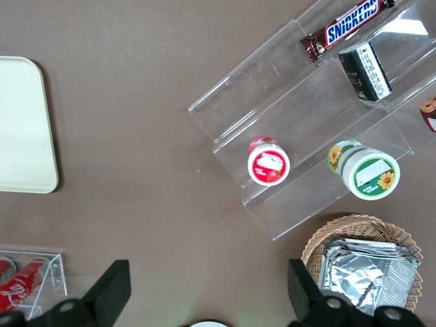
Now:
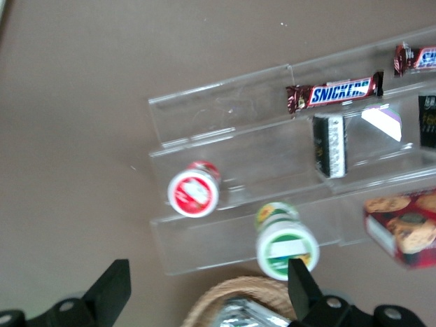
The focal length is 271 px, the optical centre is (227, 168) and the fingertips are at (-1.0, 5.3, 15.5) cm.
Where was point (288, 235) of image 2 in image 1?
[367, 161]
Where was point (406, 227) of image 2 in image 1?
out of view
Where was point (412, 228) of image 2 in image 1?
out of view
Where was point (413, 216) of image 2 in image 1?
out of view
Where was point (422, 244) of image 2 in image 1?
out of view
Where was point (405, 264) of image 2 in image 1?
out of view
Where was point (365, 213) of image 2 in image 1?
[425, 115]
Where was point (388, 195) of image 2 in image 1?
out of view
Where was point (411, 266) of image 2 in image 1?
out of view
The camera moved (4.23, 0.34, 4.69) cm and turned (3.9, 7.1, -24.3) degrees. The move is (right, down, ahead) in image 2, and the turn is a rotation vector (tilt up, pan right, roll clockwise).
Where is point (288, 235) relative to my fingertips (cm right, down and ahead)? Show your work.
Same point in image 1: (367, 161)
Lens distortion: small
Without the rotation = (367, 161) rotated by (-3.9, -7.1, 24.3) degrees = (316, 228)
Parallax in x = 316 - 288 = 28 px
Pixels from centre = 316 - 227 = 89 px
Depth = (focal length * move right - pixels from centre * move ahead) / parallax = (271 * 4.23 - 89 * 4.69) / 28 = (1146.33 - 417.41) / 28 = 728.92 / 28 = 26.0 cm
Right of the camera = (x - centre x) * depth / focal length = (288 - 227) * 26.0 / 271 = 5.9 cm
Down from the camera = (y - centre y) * depth / focal length = (235 - 168) * 26.0 / 271 = 6.4 cm
Offset = (right, down, depth) - fingertips = (5.9, 6.4, 26.0) - (-1.0, 5.3, 15.5) = (6.9, 1.1, 10.5) cm
If I closed now, would that point be between the fingertips? no
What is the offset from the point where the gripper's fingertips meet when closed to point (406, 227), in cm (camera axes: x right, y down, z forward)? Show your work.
Same point in image 1: out of view, so can't triangulate
Estimated depth ~ 25.2 cm
Right of the camera ~ 16.9 cm
Down from the camera ~ 5.6 cm
Offset = (right, down, depth) - fingertips = (16.9, 5.6, 25.2) - (-1.0, 5.3, 15.5) = (17.9, 0.3, 9.7) cm
If I closed now, would that point be between the fingertips? no
